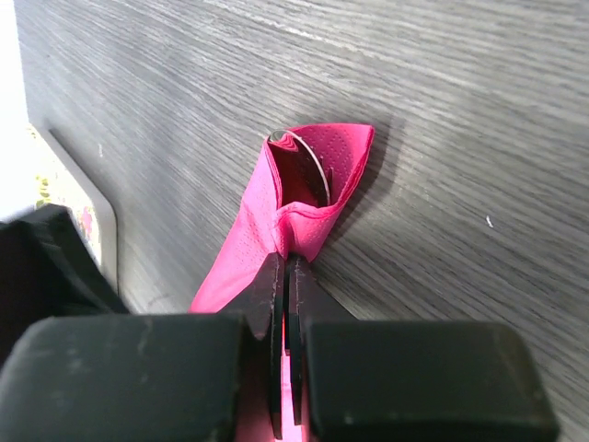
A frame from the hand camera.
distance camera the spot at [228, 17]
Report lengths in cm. Maybe 15.3 cm.
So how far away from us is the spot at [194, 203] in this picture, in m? 0.204 m from the camera.
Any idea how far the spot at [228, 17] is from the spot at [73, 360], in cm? Estimated: 15.7 cm.
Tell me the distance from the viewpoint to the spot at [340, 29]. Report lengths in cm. Roughly 11.7 cm from the viewpoint.
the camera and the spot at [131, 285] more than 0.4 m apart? no
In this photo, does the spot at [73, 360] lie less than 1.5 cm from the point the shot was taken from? no
